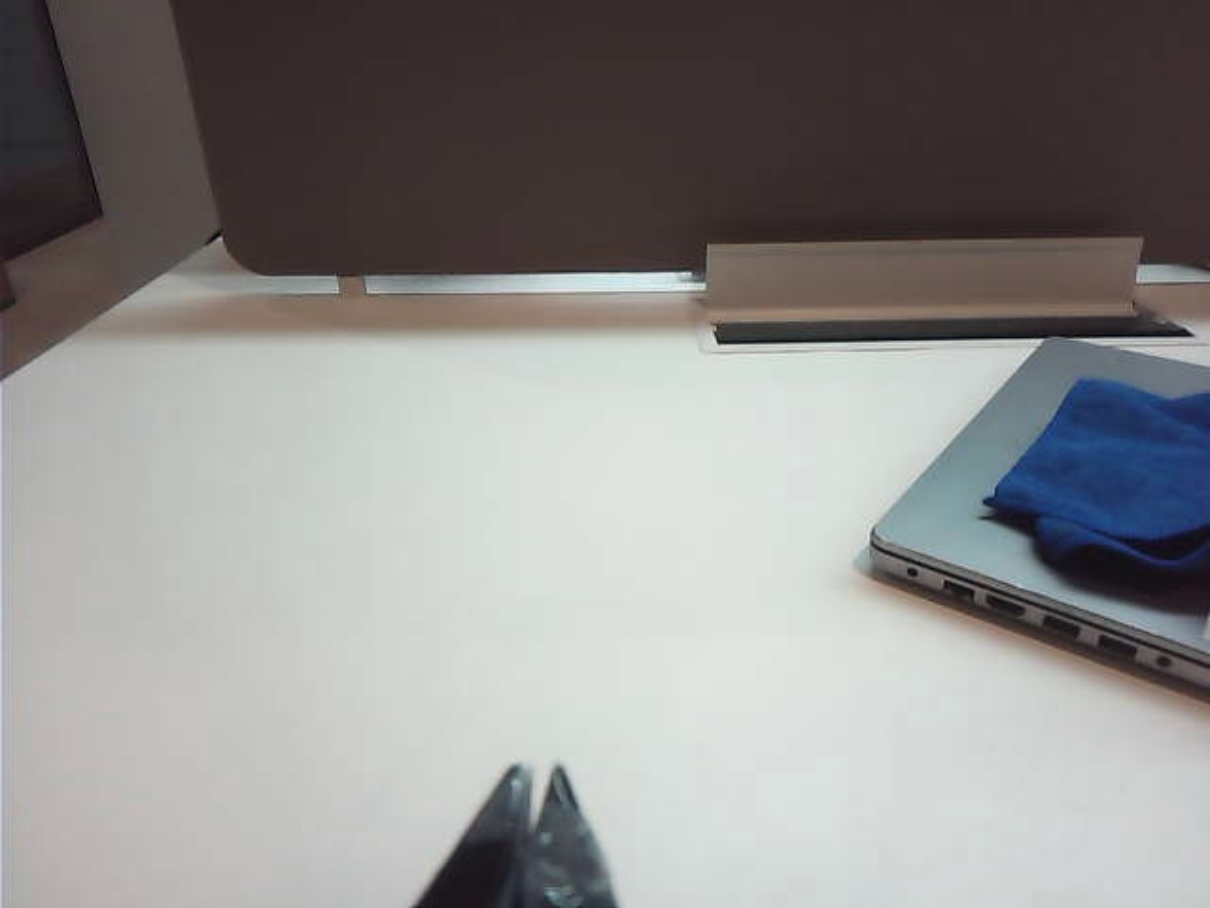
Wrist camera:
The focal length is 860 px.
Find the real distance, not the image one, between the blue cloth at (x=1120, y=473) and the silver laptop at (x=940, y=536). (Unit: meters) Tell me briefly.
Straight line: 0.096 meters.
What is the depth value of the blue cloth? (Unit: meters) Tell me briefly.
It's 0.407 meters away.
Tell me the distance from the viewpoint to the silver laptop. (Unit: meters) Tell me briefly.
Estimated at 0.392 meters.
